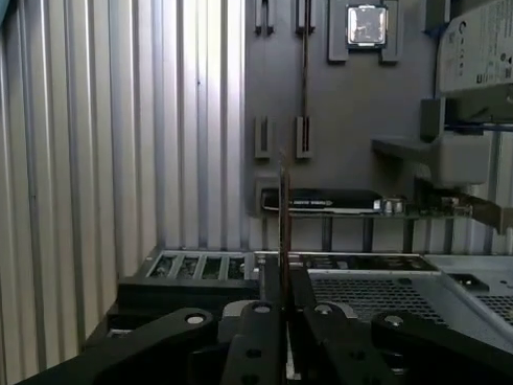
> Set the gripper width for the processor chip near (x=368, y=20): how wide is it? Answer in a sentence.
For the processor chip near (x=368, y=20), the width is 3.3 centimetres.
> Depth to the processor chip near (x=368, y=20), please. Answer in a sentence.
The z-distance from the camera to the processor chip near (x=368, y=20) is 35.1 centimetres.
